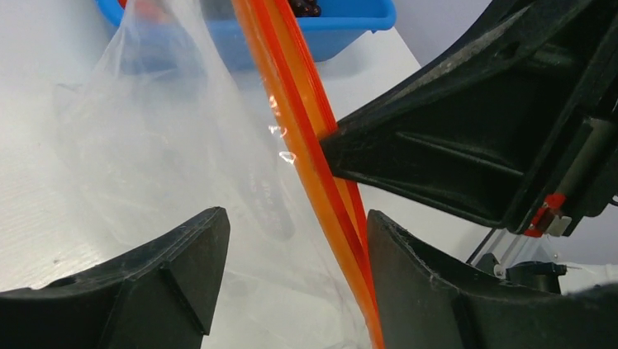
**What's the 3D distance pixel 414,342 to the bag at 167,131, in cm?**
37.8 centimeters

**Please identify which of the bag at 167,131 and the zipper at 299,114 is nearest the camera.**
The zipper

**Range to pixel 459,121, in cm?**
13.5 centimeters

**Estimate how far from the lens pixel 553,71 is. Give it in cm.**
11.8 centimeters

